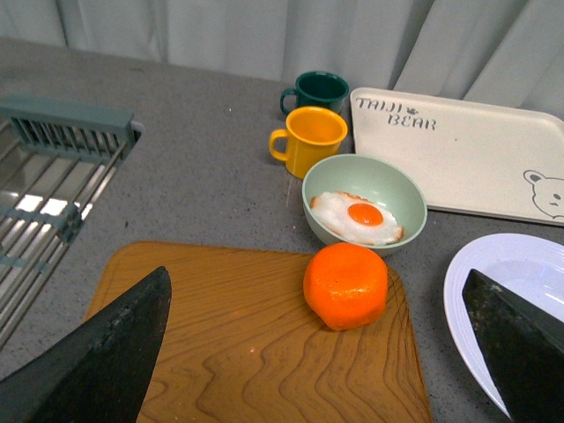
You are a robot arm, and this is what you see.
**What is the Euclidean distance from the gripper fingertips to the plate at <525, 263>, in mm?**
376

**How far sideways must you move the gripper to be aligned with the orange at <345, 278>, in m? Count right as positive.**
+0.043

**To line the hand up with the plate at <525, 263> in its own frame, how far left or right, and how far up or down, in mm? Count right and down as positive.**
+254, +166

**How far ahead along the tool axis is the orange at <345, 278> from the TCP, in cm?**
14.6

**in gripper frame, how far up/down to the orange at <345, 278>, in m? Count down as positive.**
+0.121

